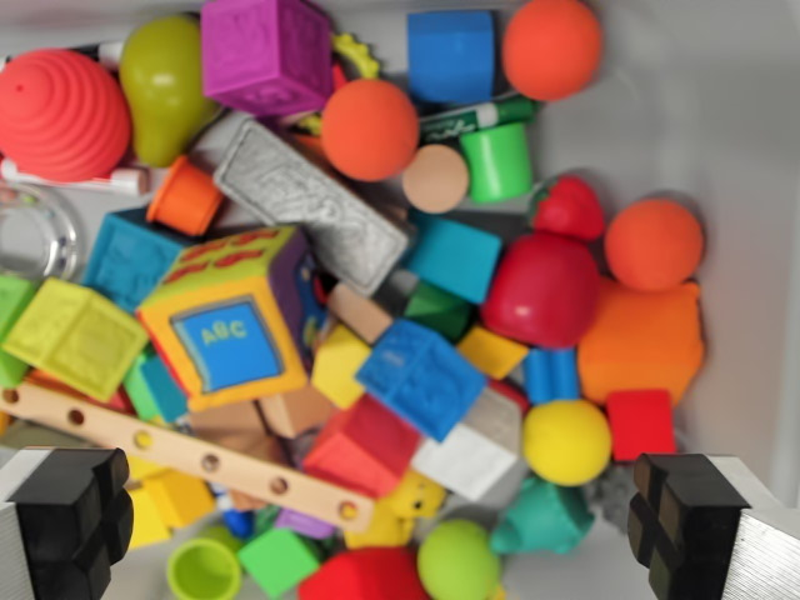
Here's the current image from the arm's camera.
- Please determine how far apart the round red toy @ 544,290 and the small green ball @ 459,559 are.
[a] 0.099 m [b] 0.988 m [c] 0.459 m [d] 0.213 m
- d
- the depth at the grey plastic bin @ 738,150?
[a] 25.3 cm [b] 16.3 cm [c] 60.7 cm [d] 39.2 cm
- d
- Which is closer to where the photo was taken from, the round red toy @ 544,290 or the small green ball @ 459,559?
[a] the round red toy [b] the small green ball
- a
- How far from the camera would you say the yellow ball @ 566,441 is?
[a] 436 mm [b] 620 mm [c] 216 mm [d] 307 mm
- a
